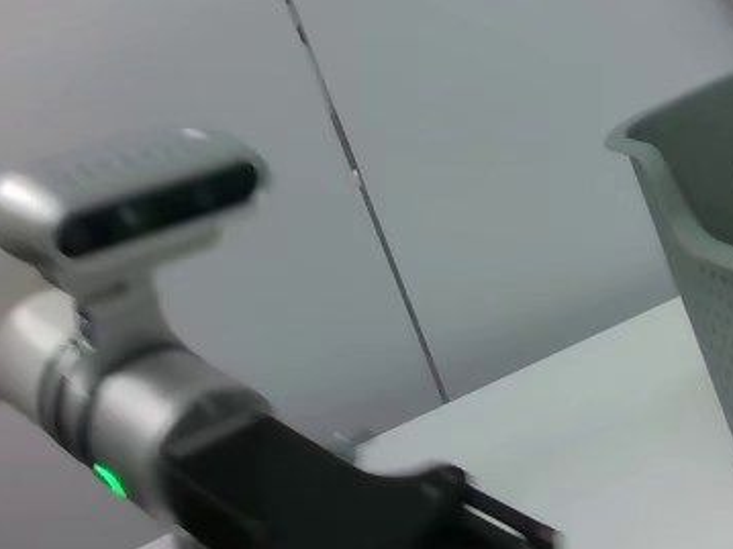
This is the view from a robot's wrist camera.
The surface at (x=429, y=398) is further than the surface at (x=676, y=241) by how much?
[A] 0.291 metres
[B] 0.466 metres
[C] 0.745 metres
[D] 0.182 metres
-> [B] 0.466 metres
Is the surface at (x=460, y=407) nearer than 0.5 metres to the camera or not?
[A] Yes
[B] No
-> [B] No
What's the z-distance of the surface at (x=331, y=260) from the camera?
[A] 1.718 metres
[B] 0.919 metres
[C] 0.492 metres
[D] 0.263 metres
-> [B] 0.919 metres
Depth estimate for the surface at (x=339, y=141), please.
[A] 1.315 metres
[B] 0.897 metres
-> [B] 0.897 metres
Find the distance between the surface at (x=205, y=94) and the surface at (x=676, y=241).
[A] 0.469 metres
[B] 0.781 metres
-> [A] 0.469 metres
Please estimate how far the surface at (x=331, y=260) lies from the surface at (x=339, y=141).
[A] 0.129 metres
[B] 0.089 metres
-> [B] 0.089 metres
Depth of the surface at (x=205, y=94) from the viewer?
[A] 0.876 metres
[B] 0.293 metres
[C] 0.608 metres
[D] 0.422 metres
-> [A] 0.876 metres
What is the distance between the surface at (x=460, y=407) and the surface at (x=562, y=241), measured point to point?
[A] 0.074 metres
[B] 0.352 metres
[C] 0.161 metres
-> [C] 0.161 metres
